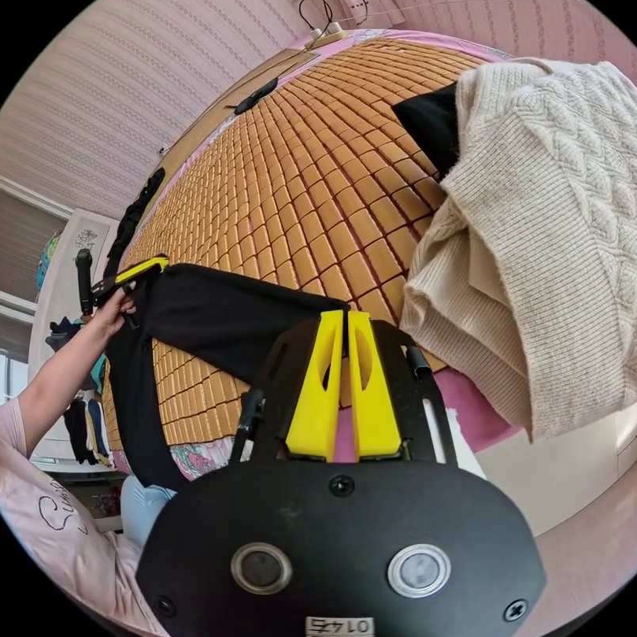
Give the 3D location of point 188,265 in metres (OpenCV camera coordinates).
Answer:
(-0.217, -0.085, 0.327)

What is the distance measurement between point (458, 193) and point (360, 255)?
0.100 metres

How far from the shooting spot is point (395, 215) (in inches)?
6.72

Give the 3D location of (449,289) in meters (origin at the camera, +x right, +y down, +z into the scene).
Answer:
(0.078, -0.017, 0.116)

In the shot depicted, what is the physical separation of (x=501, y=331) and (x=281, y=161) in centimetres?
35.2

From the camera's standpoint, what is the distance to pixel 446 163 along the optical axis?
0.123m

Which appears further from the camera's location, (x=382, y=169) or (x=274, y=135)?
(x=274, y=135)

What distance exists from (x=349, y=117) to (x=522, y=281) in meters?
0.320

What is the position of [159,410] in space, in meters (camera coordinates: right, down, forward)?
(-0.298, 0.169, 0.331)

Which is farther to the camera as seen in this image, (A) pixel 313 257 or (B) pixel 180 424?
(B) pixel 180 424

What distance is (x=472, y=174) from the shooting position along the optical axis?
83 millimetres

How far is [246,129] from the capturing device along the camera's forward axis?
0.416m

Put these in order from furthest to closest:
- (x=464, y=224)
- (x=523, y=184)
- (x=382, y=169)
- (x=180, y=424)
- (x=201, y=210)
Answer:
(x=201, y=210) → (x=180, y=424) → (x=382, y=169) → (x=464, y=224) → (x=523, y=184)

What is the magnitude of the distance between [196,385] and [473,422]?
0.315 metres

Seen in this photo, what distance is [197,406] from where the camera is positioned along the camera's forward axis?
26.5 centimetres

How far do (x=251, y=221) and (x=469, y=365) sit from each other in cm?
29.7

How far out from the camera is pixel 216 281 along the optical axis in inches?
10.76

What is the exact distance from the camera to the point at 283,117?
334 mm

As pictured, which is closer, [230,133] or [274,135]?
[274,135]

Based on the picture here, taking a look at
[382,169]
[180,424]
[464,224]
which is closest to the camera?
[464,224]

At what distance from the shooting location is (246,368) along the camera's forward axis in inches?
8.65

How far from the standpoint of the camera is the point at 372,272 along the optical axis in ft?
0.567

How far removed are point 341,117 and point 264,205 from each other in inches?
7.11
